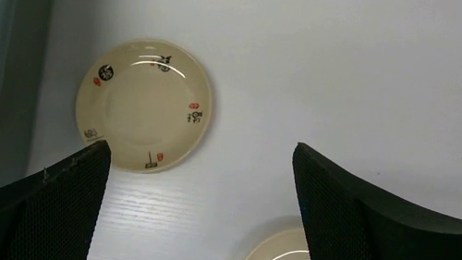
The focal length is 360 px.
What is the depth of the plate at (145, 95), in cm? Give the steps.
Actual size ≈ 14.9 cm
Opposite edges: (94, 64), (196, 144)
Apparent size = √((196 − 94)² + (144 − 64)²) = 130 px
Distance from the camera = focal length × actual size / apparent size = 360 × 14.9 / 130 = 41.3 cm
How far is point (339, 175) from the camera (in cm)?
10.7
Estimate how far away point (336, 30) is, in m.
0.430
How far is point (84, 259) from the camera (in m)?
0.123
